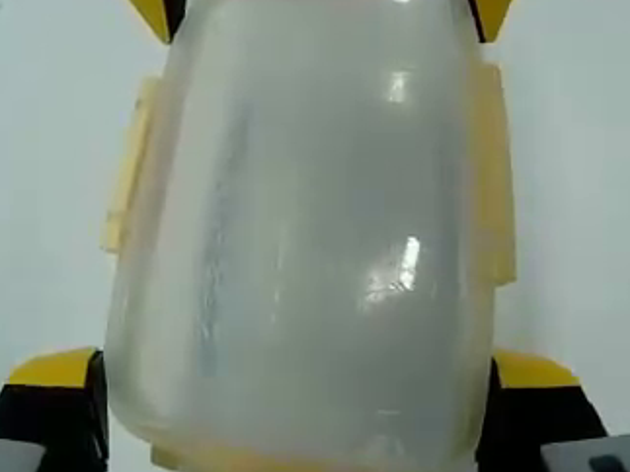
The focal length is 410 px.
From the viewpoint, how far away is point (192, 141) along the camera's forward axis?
0.478ft

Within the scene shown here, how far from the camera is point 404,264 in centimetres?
12.7

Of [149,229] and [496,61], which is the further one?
[496,61]

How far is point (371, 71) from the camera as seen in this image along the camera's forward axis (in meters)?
0.141

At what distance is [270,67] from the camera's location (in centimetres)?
14.7

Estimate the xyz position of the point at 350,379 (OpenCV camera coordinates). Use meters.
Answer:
(0.010, 0.044, 0.120)

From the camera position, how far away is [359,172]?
0.136 metres

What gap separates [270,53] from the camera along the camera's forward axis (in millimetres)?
147

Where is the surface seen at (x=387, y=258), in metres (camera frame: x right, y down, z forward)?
(0.022, 0.007, 0.128)

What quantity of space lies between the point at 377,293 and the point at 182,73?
10.8 centimetres

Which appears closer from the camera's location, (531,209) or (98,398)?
(98,398)

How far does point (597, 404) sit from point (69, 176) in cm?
30.8

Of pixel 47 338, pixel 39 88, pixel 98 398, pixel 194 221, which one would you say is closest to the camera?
pixel 98 398

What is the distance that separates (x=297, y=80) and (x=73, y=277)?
6.55 inches

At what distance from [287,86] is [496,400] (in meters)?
0.124

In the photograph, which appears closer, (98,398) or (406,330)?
(98,398)

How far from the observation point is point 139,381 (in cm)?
12.6

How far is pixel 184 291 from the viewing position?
0.446 ft

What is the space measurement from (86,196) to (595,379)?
278mm

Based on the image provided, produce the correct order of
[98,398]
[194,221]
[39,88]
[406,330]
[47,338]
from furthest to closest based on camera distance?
[39,88]
[47,338]
[194,221]
[406,330]
[98,398]

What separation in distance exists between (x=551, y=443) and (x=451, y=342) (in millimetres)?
50

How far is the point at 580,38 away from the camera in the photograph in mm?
174

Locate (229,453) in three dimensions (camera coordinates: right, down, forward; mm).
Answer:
(-26, 68, 113)
